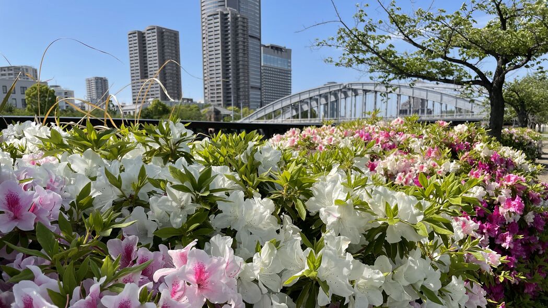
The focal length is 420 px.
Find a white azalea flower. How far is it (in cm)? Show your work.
Location: (247, 216)
Endpoints: (219, 208), (277, 223)
Apparent size = sqrt((277 - 219)**2 + (223 - 208)**2) = 60 px
Real size ~ 8.6 cm
Distance from the camera = focal length * real size / apparent size = 420 * 8.6 / 60 = 60.2 cm
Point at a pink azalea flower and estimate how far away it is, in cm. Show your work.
Location: (205, 277)
Endpoints: (192, 249), (217, 303)
Apparent size = sqrt((217 - 192)**2 + (303 - 249)**2) = 60 px
Real size ~ 7.9 cm
Distance from the camera = focal length * real size / apparent size = 420 * 7.9 / 60 = 55.3 cm
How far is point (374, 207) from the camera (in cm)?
61.3
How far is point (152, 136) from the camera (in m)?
0.644
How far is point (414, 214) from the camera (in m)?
0.603
